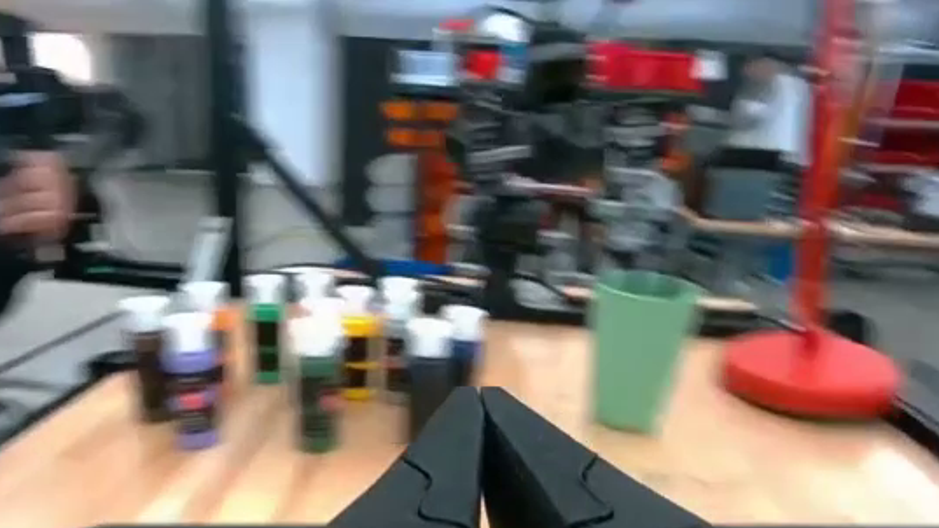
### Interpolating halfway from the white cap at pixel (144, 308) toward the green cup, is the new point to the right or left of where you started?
right

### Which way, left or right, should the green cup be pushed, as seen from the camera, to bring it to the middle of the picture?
left

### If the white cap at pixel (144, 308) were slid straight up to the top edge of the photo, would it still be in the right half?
no

